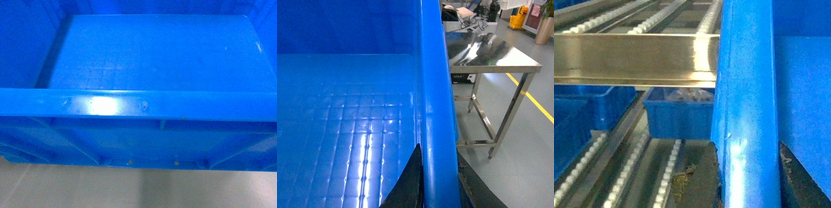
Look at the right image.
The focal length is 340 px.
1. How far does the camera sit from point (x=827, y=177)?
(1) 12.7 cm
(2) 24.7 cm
(2) 24.7 cm
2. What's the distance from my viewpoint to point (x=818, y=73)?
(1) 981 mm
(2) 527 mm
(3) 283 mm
(3) 283 mm
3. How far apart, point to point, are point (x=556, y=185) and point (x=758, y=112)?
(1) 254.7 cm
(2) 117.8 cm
(2) 117.8 cm
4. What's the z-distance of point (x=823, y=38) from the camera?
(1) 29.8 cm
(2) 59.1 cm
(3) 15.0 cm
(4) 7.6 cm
(1) 29.8 cm
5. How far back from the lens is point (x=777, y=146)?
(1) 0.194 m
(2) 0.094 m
(2) 0.094 m
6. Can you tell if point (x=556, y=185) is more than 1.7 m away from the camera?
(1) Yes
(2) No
(2) No
